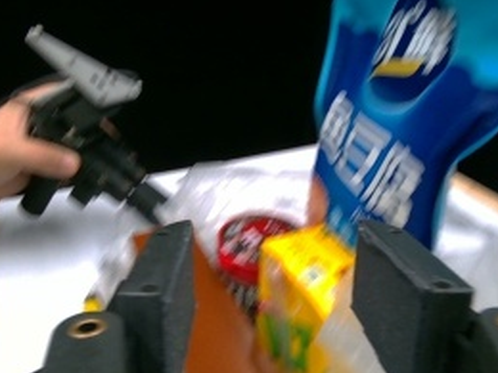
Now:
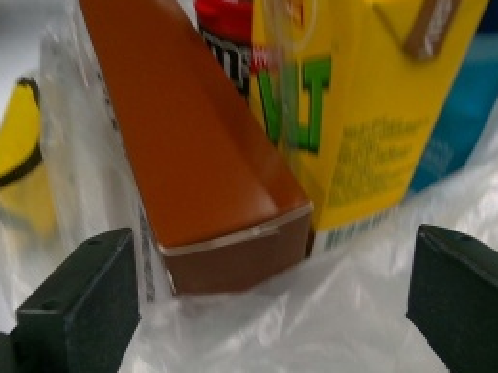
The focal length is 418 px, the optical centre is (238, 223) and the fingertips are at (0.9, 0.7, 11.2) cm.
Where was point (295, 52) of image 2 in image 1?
[289, 315]
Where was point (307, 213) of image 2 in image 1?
out of view
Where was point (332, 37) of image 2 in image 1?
[311, 319]
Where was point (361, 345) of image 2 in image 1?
out of view
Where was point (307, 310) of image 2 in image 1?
out of view
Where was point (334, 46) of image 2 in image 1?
[312, 324]
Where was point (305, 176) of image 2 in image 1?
out of view
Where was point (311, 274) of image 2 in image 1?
out of view
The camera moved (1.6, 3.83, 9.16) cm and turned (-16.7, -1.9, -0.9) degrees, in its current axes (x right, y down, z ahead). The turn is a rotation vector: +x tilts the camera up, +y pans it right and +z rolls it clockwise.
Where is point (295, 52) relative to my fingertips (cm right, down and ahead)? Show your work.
In image 1: (289, 315)
Lens distortion: small
Without the rotation = (289, 315) rotated by (16.7, 1.9, 0.9) degrees = (302, 193)
Parallax in y = 193 - 52 = 141 px
Pixels from centre = 193 - 223 = -30 px
Depth = (focal length * move down - pixels from centre * move ahead) / parallax = (418 * 3.83 - (-30) * 9.16) / 141 = (1600.94 - (-274.8)) / 141 = 1875.74 / 141 = 13.3 cm
Right of the camera = (x - centre x) * depth / focal length = (295 - 238) * 13.3 / 418 = 1.8 cm
Down from the camera = (y - centre y) * depth / focal length = (52 - 223) * 13.3 / 418 = -5.4 cm
From the fingertips = (right, down, depth) - fingertips = (1.8, -5.4, 13.3) - (0.9, 0.7, 11.2) = (0.9, -6.1, 2.1) cm
Would the fingertips close on that exact spot? no
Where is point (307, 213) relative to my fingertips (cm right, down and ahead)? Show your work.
In image 1: out of view, so can't triangulate
Depth by eye ~ 12.7 cm
Right of the camera = (x - centre x) * depth / focal length = (307 - 238) * 12.7 / 418 = 2.1 cm
Down from the camera = (y - centre y) * depth / focal length = (213 - 223) * 12.7 / 418 = -0.3 cm
From the fingertips = (right, down, depth) - fingertips = (2.1, -0.3, 12.7) - (0.9, 0.7, 11.2) = (1.2, -1.0, 1.5) cm
Would the fingertips close on that exact spot? no
